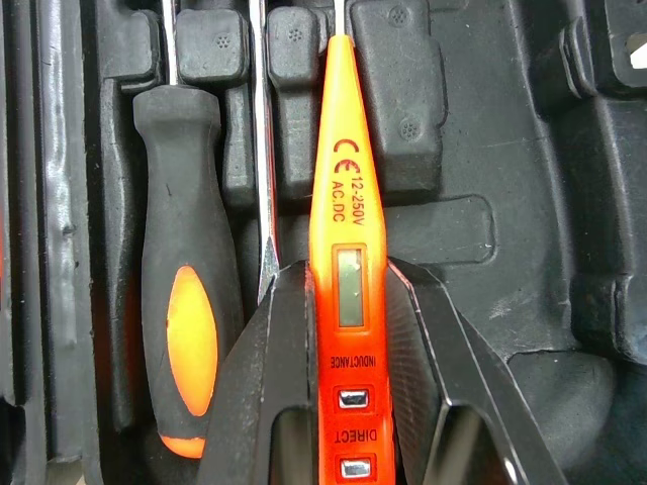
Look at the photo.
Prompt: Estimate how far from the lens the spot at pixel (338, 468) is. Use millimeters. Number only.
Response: 92

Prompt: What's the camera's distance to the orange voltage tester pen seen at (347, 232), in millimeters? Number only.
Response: 92

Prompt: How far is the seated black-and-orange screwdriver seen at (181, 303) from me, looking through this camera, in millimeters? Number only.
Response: 91

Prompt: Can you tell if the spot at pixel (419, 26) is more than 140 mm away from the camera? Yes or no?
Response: no

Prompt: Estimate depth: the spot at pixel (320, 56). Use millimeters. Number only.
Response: 100

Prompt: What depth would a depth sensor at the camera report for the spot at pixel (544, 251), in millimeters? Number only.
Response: 106

